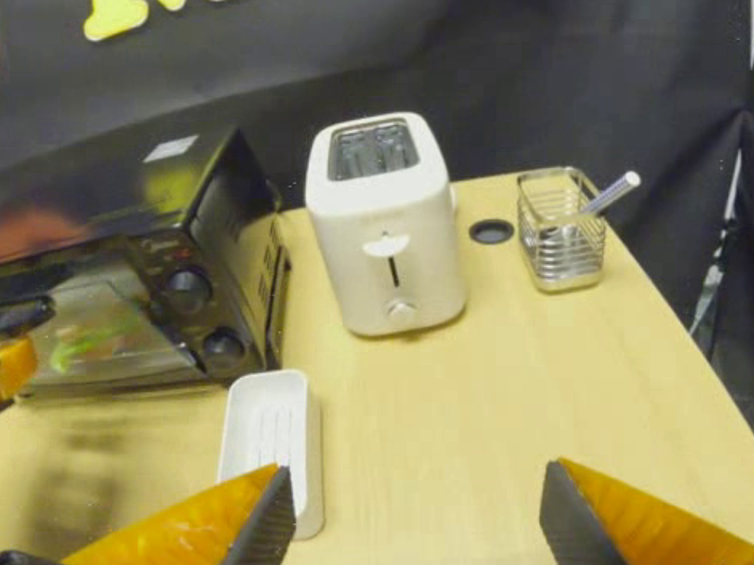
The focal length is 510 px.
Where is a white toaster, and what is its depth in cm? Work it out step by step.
Position in the image: (383, 208)
Edges: (318, 239), (454, 210)
Apparent span = √((454 - 318)² + (239 - 210)²) = 139 px
Real span ≈ 11.7 cm
Depth = focal length · real span / apparent span = 510 · 11.7 / 139 = 42.9 cm
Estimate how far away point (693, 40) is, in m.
0.658
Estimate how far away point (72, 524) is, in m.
0.351
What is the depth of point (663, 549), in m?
0.086
